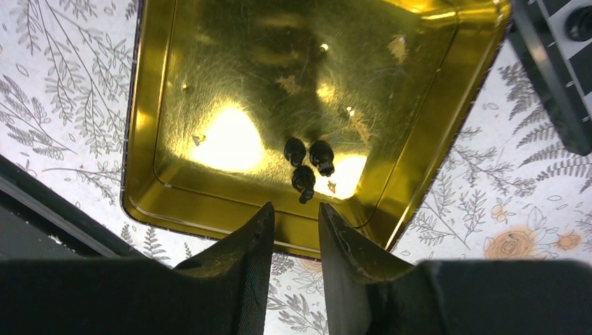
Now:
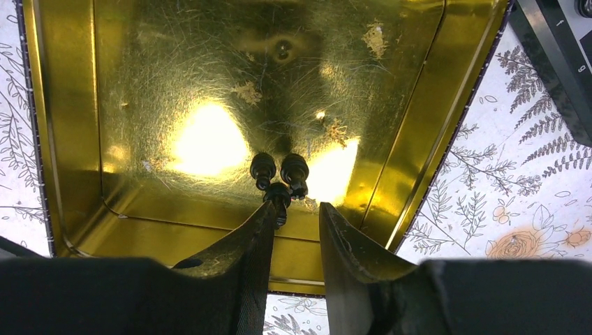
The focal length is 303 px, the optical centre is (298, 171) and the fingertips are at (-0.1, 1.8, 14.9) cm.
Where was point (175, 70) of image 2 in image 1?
[232, 60]
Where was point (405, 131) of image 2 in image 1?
[417, 129]
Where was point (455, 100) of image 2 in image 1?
[459, 105]
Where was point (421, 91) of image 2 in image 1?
[433, 94]
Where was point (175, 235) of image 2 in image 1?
[210, 205]
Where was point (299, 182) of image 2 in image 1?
[327, 161]
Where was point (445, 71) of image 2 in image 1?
[454, 79]
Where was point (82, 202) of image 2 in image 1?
[141, 170]
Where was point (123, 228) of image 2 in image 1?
[168, 195]
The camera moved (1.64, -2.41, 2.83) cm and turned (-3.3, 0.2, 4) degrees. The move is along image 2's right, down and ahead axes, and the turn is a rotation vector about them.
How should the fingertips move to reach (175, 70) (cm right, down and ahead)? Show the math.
Match in image 1: (232, 60)
Lens distortion: small
With the camera's turn undone = (232, 60) rotated by (3.3, -0.2, -4) degrees = (221, 45)
Disparity in x = 221 − 175 = 46 px
Pixels from centre = 221 − 298 = -77 px
Depth = (focal length × move right − pixels from centre × move ahead) / disparity = (303 × 1.64 − (-77) × 2.83) / 46 = (496.92 − (-217.91)) / 46 = 714.83 / 46 = 15.5 cm
Right of the camera = (x − centre x) × depth / focal length = (175 − 298) × 15.5 / 303 = -6.3 cm
Down from the camera = (y − centre y) × depth / focal length = (70 − 171) × 15.5 / 303 = -5.2 cm
Offset = (right, down, depth) − fingertips = (-6.3, -5.2, 15.5) − (-0.1, 1.8, 14.9) = (-6.2, -7.0, 0.6) cm
Between the fingers? no
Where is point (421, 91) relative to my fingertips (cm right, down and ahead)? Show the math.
Match in image 1: (433, 94)
Lens distortion: small
With the camera's turn undone = (433, 94) rotated by (3.3, -0.2, -4) degrees = (428, 66)
Disparity in y = 66 − 91 = -25 px
Pixels from centre = 66 − 171 = -105 px
Depth = (focal length × move down − pixels from centre × move ahead) / disparity = (303 × (-2.41) − (-105) × 2.83) / (-25) = (-730.23 − (-297.15)) / (-25) = -433.08 / (-25) = 17.3 cm
Right of the camera = (x − centre x) × depth / focal length = (421 − 298) × 17.3 / 303 = 7.0 cm
Down from the camera = (y − centre y) × depth / focal length = (91 − 171) × 17.3 / 303 = -4.6 cm
Offset = (right, down, depth) − fingertips = (7.0, -4.6, 17.3) − (-0.1, 1.8, 14.9) = (7.1, -6.4, 2.4) cm
Between the fingers? no
